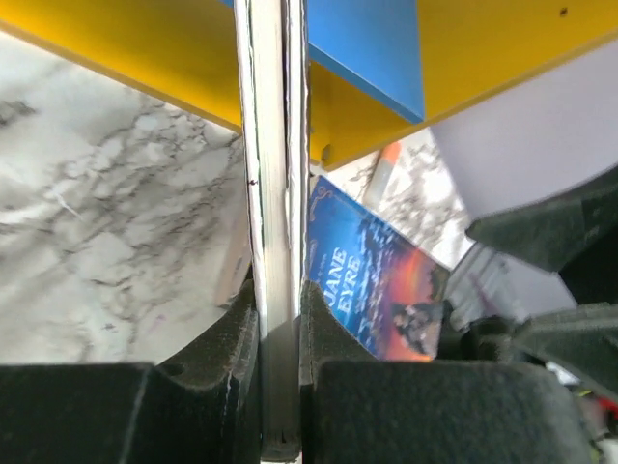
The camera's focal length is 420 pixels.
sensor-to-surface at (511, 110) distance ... 633 millimetres
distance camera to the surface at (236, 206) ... 408 millimetres
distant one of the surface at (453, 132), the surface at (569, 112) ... the surface at (453, 132)
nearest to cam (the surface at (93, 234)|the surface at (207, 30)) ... the surface at (93, 234)
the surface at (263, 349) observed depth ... 85 millimetres
